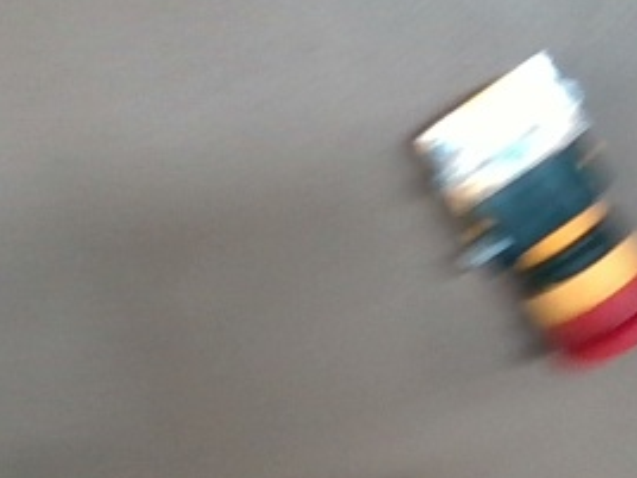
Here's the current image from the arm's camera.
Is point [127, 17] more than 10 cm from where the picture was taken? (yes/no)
yes

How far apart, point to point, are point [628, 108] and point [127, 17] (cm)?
Roughly 14.0 cm in a straight line.

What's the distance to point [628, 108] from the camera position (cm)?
That's 25.9 cm.

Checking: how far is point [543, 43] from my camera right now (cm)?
The camera is 25.7 cm from point [543, 43].

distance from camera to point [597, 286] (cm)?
23.7 cm.

